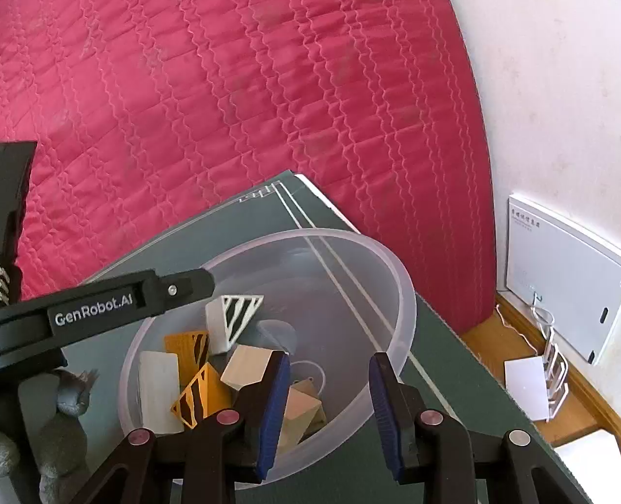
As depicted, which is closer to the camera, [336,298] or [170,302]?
[170,302]

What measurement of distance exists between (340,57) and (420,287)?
2.009 ft

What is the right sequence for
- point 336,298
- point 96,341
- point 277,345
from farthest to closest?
point 96,341
point 336,298
point 277,345

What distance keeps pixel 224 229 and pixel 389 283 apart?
330mm

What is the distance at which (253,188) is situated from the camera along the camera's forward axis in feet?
1.921

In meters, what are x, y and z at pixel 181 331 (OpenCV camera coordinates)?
(-0.116, 0.068, 0.246)

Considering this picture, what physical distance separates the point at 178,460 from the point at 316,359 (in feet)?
0.452

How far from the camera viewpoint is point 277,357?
0.108 meters

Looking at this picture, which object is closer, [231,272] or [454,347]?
[454,347]

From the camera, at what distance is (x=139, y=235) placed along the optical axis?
1.894ft

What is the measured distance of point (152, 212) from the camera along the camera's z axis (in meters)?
0.569

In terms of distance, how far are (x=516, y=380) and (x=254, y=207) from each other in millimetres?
868

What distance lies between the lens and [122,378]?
7.26 inches

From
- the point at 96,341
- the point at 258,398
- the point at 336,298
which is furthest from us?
the point at 96,341

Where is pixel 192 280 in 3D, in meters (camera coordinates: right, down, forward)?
(-0.069, 0.016, 0.165)

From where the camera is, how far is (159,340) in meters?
0.231

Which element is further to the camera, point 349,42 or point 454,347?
point 349,42

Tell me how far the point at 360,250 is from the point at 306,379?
0.361 ft

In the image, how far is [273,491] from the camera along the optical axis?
4.79 inches

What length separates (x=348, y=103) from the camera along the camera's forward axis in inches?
22.14

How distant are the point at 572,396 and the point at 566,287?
0.364 m

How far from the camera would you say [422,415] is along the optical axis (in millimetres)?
70

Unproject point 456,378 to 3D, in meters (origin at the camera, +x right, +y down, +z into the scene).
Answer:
(0.082, 0.070, 0.145)
